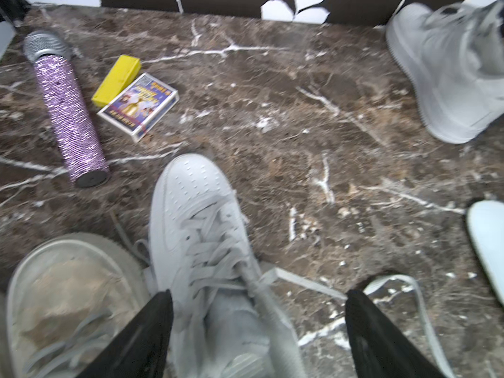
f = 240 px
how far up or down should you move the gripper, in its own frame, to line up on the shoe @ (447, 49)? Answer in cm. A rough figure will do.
Up by 7 centimeters.
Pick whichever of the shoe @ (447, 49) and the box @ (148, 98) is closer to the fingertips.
The box.
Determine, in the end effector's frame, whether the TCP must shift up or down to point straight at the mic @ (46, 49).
Up.
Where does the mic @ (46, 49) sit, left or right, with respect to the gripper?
Left.
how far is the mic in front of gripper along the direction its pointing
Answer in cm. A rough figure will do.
29 centimeters.
